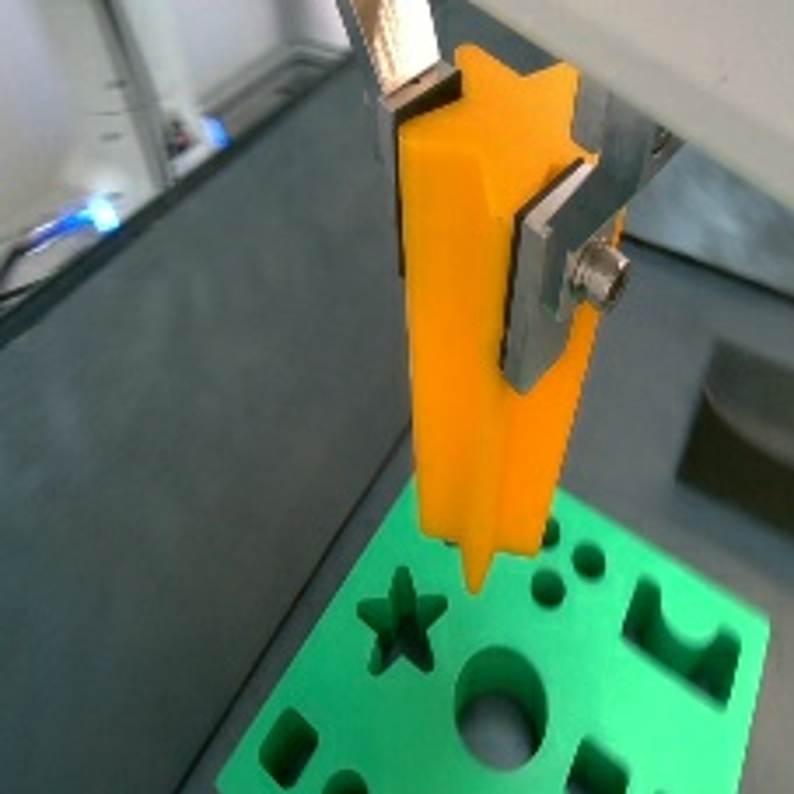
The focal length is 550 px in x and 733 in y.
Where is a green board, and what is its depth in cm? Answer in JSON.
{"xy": [666, 785], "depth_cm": 28.0}
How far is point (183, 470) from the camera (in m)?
0.35
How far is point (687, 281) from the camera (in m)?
0.57
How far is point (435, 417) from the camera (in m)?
0.17
